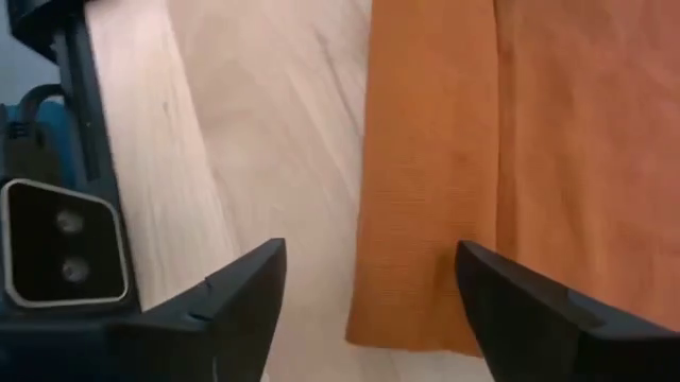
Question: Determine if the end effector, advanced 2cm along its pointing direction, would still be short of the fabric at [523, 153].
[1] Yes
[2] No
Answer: 1

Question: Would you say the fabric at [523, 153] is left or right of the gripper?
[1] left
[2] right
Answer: 2

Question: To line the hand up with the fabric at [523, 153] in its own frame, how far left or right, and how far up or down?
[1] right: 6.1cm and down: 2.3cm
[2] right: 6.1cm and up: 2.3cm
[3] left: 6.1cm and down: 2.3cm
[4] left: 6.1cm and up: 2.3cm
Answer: 2

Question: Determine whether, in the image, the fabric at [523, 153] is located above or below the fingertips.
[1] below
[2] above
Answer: 2

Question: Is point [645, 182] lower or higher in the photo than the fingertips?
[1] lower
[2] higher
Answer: 2

